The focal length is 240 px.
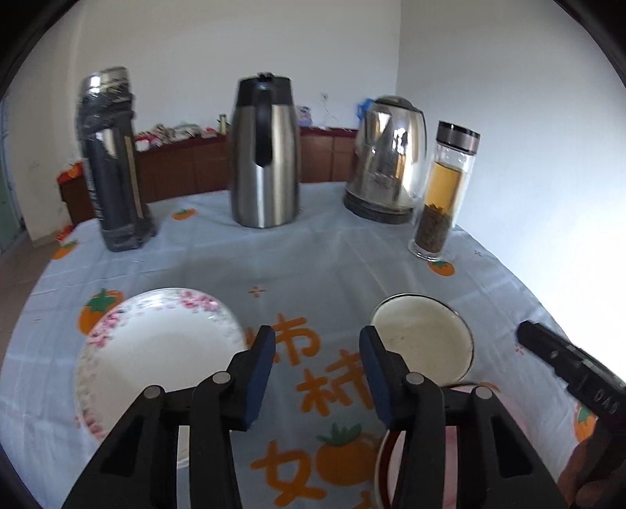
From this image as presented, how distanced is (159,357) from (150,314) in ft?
0.15

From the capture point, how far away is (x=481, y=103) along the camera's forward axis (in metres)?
1.10

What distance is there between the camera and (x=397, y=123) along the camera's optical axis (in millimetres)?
355

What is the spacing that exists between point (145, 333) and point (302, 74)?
8.102 feet

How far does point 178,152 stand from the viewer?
1588 mm

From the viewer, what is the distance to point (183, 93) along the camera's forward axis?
5.051 ft

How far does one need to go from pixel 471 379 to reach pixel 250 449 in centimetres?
22.6

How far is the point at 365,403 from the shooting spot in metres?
0.18

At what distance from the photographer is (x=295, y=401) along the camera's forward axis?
0.18 m

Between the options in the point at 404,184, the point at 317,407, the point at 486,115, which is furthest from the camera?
the point at 486,115

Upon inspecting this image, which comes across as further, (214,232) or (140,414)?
(214,232)

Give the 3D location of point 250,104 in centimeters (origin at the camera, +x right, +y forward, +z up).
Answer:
(-9.7, 28.8, 24.5)

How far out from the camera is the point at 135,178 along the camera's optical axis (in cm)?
28.2

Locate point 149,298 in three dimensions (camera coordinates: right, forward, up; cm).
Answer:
(-17.2, 20.5, -2.9)

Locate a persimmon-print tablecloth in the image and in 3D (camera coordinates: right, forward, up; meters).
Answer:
(219, 266), at (-0.135, 0.319, 0.004)

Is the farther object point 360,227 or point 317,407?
point 360,227

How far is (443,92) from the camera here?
1.41 m

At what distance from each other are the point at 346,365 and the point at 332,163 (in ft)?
6.94
